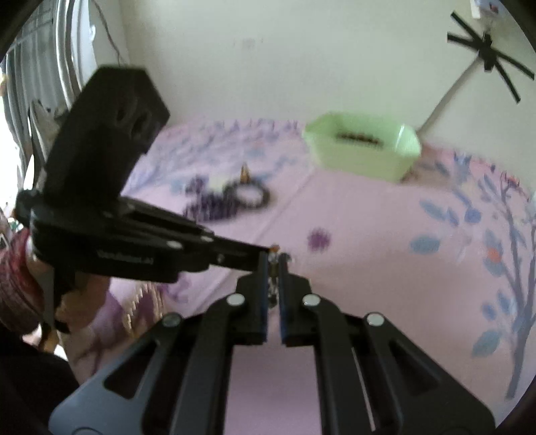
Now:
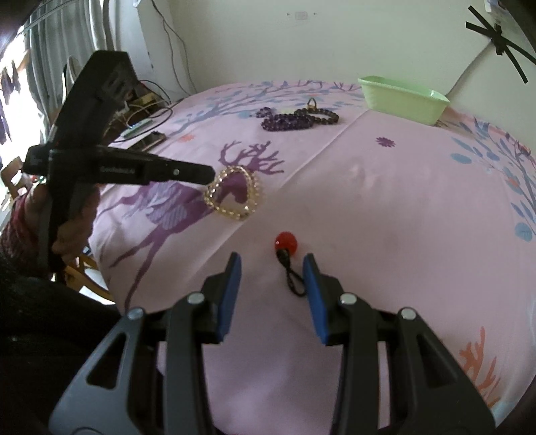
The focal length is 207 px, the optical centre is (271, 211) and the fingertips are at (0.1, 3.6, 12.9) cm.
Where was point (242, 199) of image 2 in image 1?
[149, 327]
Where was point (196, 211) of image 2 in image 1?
[120, 334]
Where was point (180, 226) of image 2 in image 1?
[111, 345]
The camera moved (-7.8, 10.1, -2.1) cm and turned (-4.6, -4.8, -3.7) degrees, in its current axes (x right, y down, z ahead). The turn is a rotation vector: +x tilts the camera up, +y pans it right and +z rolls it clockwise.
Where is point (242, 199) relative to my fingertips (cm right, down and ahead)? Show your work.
In image 1: (149, 327)
Lens distortion: too large to triangulate
Depth ~ 18.1 cm
Right of the camera = (x - centre x) * depth / focal length = (242 - 271) * 18.1 / 207 = -2.5 cm
Down from the camera = (y - centre y) * depth / focal length = (199 - 211) * 18.1 / 207 = -1.0 cm
From the fingertips = (right, down, depth) - fingertips = (-2.5, -1.0, 18.1) - (0.1, 3.6, 12.9) = (-2.6, -4.6, 5.2) cm
Between the fingers? no
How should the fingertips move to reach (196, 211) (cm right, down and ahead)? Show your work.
In image 1: (120, 334)
Lens distortion: too large to triangulate
Depth ~ 18.0 cm
Right of the camera ~ -6.8 cm
Down from the camera ~ 0.0 cm
From the fingertips = (right, down, depth) - fingertips = (-6.8, 0.0, 18.0) - (0.1, 3.6, 12.9) = (-6.9, -3.6, 5.1) cm
Between the fingers? no
